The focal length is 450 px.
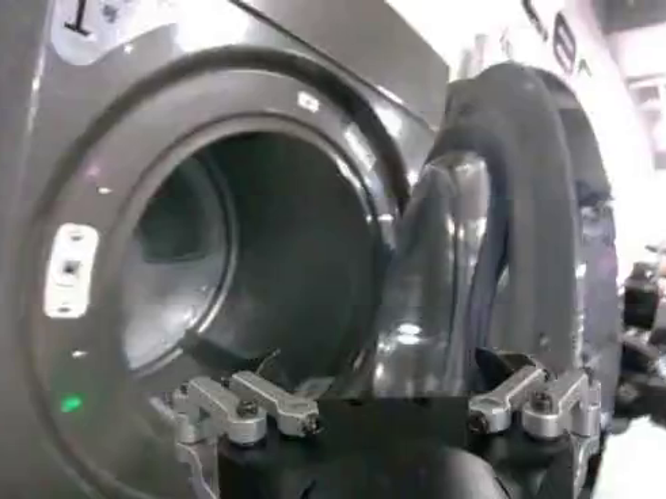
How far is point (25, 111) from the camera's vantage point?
0.400 metres

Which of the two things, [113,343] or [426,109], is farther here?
[426,109]

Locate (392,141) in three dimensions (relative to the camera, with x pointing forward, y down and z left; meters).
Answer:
(0.720, -0.174, -0.097)

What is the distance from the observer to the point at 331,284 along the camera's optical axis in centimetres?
77.1

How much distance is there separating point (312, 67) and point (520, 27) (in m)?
3.021

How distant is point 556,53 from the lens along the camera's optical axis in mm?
3568

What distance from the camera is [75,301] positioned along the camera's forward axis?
42.2cm

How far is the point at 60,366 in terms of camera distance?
417 mm

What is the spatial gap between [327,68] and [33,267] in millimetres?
419

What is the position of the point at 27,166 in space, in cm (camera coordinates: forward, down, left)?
(40.1, -7.1, 26.1)

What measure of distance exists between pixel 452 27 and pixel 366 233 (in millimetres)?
2179

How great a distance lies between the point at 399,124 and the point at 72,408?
1.922ft

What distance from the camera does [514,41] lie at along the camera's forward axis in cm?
294.3

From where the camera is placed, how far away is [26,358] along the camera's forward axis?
1.313ft

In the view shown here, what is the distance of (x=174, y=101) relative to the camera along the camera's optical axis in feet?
1.584

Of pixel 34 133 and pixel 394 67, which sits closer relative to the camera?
pixel 34 133
